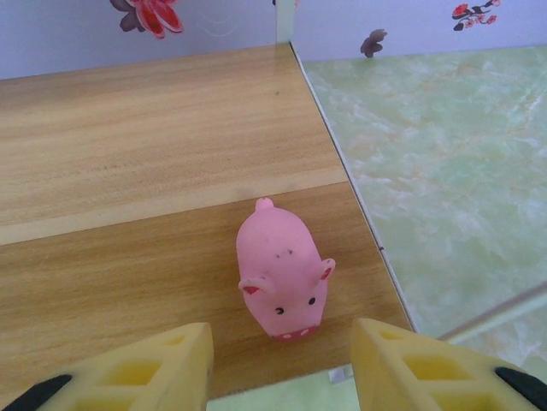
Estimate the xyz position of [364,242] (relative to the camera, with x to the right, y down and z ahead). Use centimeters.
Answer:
(3.9, 1.6, 14.6)

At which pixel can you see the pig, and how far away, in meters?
(280, 278), 0.111 meters

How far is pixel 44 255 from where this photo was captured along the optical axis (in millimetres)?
140

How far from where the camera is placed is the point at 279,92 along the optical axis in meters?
0.20

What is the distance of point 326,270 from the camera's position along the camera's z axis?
0.370ft

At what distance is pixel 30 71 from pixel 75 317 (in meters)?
0.44

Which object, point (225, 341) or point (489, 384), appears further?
point (225, 341)

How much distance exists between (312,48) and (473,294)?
14.24 inches

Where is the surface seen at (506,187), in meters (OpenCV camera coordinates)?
(0.254, -0.020, 0.363)

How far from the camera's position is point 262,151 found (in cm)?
17.3

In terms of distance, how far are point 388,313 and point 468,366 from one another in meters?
0.07

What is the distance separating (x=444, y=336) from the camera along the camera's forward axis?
27.9 centimetres

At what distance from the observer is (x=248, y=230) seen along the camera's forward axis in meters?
0.12

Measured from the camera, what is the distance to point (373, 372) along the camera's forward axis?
75 mm

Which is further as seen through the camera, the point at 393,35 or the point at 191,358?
the point at 393,35

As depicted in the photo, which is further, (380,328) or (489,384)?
(380,328)

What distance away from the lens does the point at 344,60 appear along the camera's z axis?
18.73 inches

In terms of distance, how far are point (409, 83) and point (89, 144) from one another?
418 millimetres
